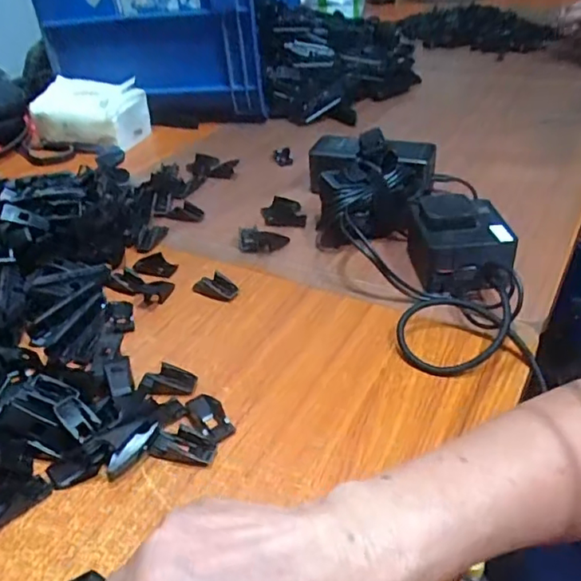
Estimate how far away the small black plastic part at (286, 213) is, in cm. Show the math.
Endpoints: (261, 214), (305, 214)
True span ~ 4.6 cm
Span in the image = 305 - 261 = 44 px
Focal length ~ 570 px
Distance = focal length * true span / span in the image = 570 * 4.6 / 44 = 59.6 cm
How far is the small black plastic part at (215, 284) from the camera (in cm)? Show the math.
Endpoints: (198, 280), (237, 296)
True span ~ 3.6 cm
Span in the image = sqrt((237 - 198)**2 + (296 - 280)**2) = 42 px
Distance = focal length * true span / span in the image = 570 * 3.6 / 42 = 48.9 cm
